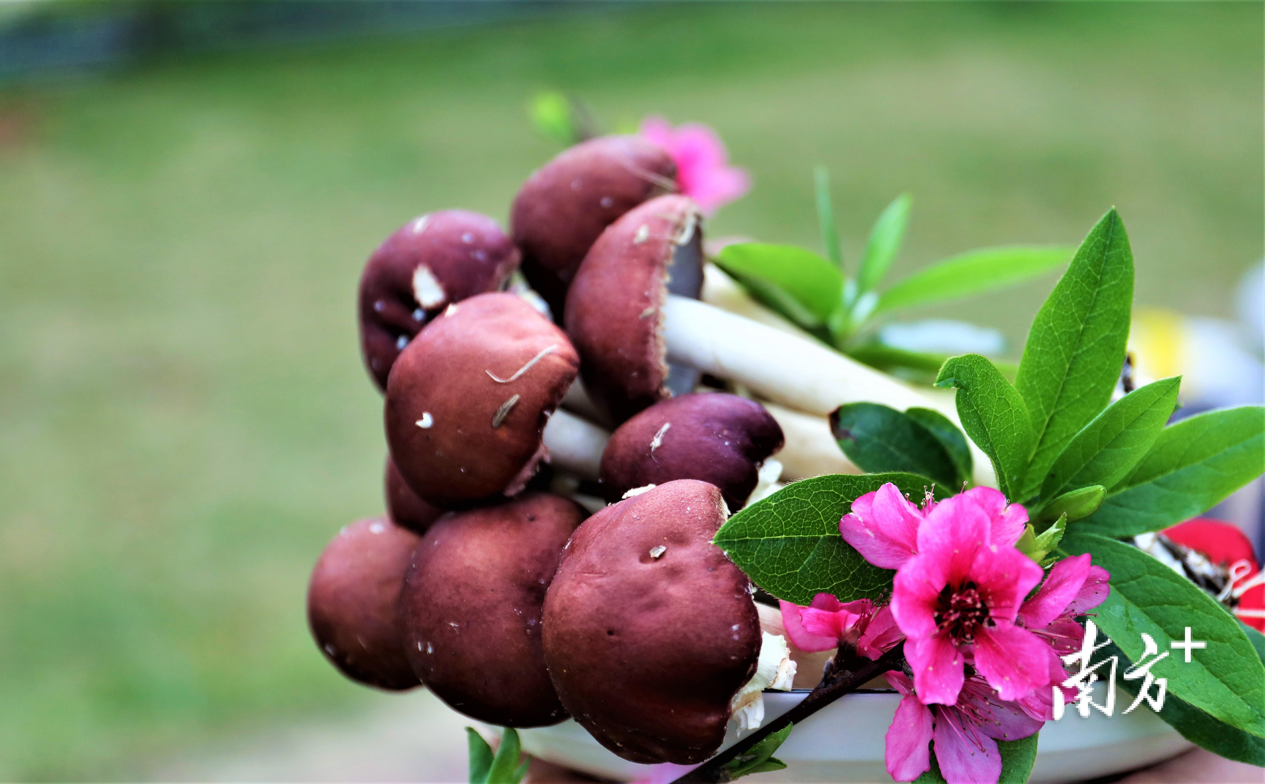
**Question:** Roughly how long would you say the green leaf at (x=1078, y=345) is in inches? Round it. Tell me briefly.
**Answer:** Looks like 2 in.

**Question:** With the gripper opened to 3.3 in, will the reddish brown mushroom cap at (x=653, y=626) fit between the fingers?
**Answer:** Yes

**Question:** Which is further into the scene, the green leaf at (x=1078, y=345) or the mushroom at (x=698, y=336)? Tell me briefly.
**Answer:** The mushroom, I'd say.

